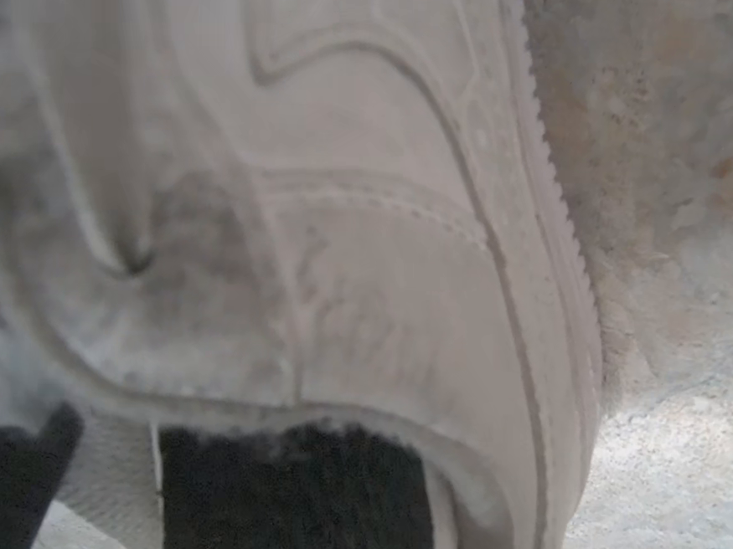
Distance from camera to the point at (x=704, y=481): does it exceed 23 cm? Write 1 for yes and 0 for no. 0
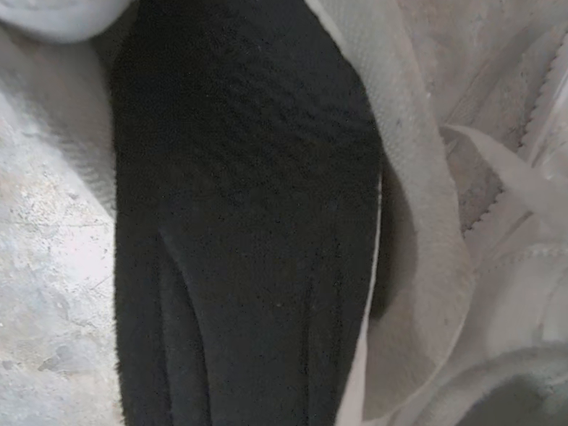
Distance from camera to the point at (x=61, y=231): does it exceed 30 cm? Write 1 for yes and 0 for no. 0
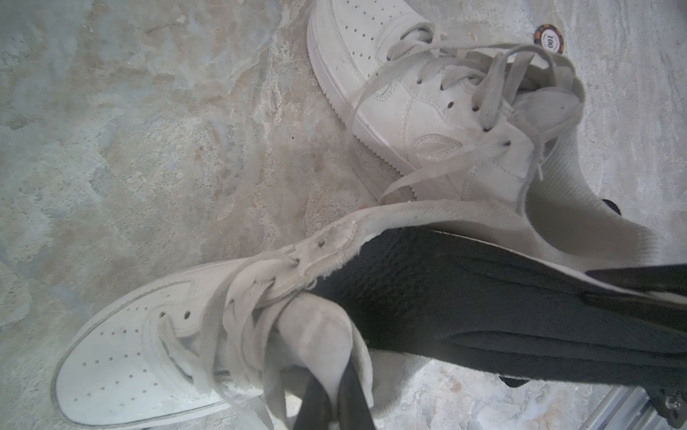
Distance from camera to the point at (x=335, y=359): does it exceed 10 cm? Write 1 for yes and 0 for no. 0
